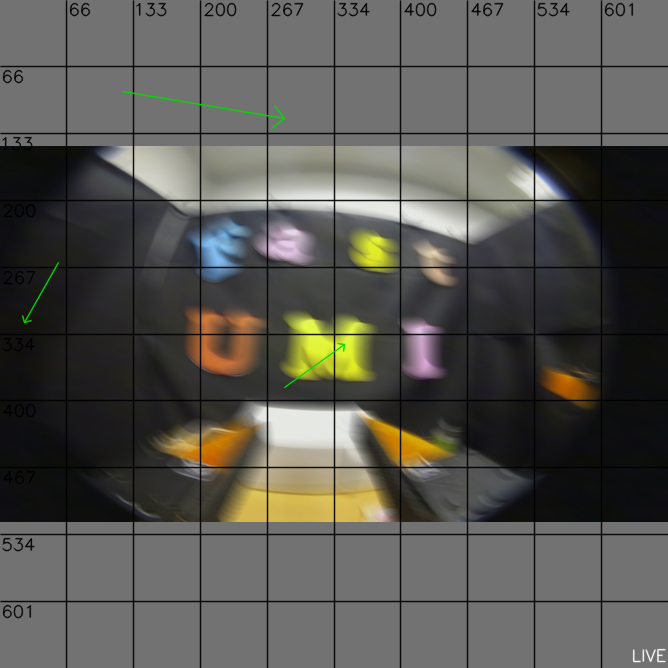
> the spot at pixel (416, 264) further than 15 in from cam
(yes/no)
yes
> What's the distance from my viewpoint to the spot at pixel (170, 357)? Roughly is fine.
around 25 in
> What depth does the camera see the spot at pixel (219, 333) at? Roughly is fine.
around 29 in
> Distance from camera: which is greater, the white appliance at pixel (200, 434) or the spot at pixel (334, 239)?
the spot at pixel (334, 239)
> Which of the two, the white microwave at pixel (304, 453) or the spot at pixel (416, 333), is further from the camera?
the spot at pixel (416, 333)
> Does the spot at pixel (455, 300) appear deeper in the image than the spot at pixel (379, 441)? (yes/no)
yes
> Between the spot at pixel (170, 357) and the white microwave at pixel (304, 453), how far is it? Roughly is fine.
around 28 in
